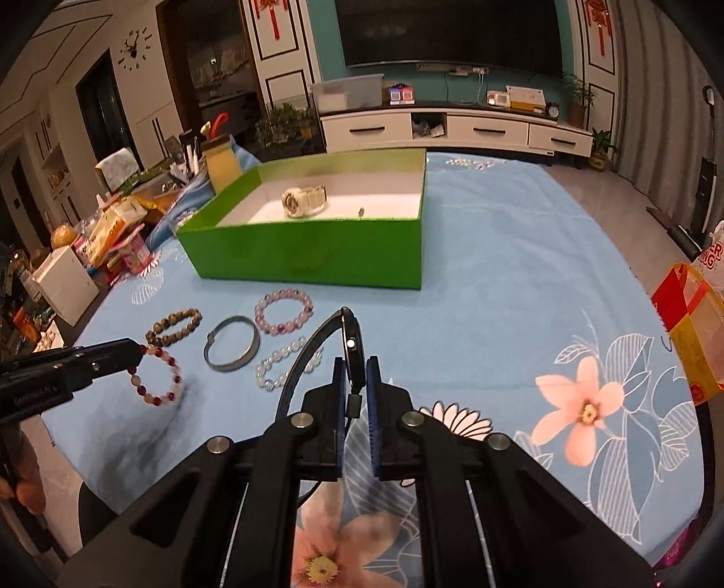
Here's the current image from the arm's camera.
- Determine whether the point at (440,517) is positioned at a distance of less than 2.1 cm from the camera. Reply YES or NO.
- NO
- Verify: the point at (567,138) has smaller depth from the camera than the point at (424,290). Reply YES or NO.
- NO
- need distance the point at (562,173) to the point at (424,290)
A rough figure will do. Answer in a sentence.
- Between the point at (562,173) and the point at (424,290), the distance is 211 cm.
